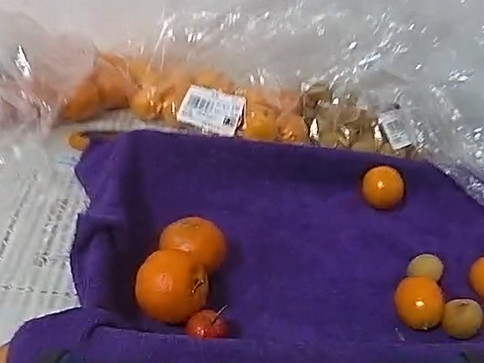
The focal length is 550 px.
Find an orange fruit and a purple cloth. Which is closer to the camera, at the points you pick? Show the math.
Orange fruit: pixel (171, 282), depth ~ 29.3 cm
Purple cloth: pixel (310, 274), depth ~ 37.0 cm
Comparison: 29.3 < 37.0
Closer: orange fruit
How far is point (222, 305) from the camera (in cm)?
33.2
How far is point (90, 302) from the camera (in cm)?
27.3
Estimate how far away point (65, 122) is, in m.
0.48
